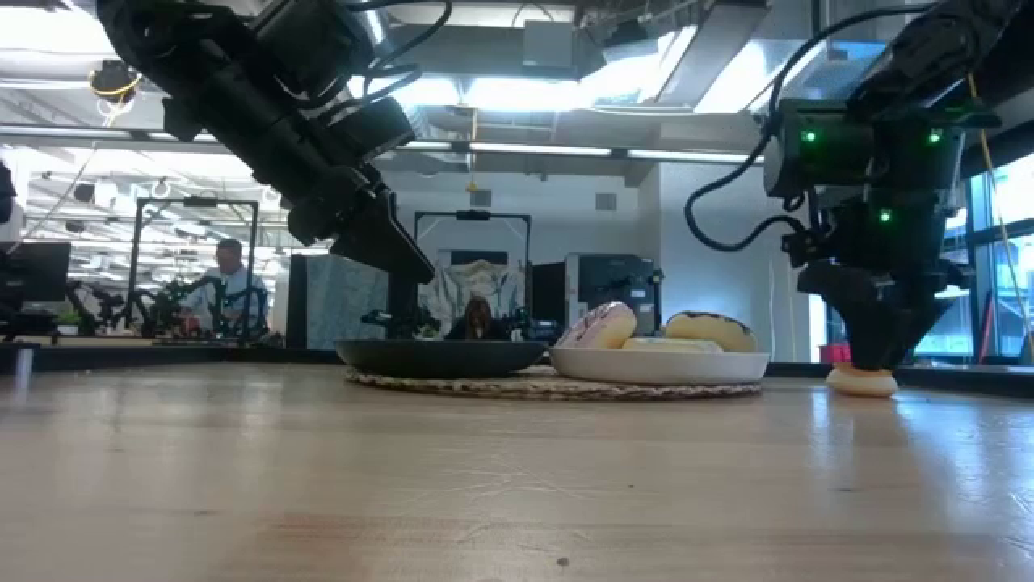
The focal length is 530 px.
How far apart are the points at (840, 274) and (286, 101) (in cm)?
41.8
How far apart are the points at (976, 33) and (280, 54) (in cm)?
49.8
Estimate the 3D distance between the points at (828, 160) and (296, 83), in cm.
40.2
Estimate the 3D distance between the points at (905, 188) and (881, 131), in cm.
4.7
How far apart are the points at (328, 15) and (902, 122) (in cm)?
42.7
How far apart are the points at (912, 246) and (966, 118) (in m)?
0.097
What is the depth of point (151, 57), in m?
0.368
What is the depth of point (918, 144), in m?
0.384
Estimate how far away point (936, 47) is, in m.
0.372
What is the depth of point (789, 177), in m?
0.413
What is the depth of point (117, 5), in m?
0.365
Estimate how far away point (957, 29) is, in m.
0.371
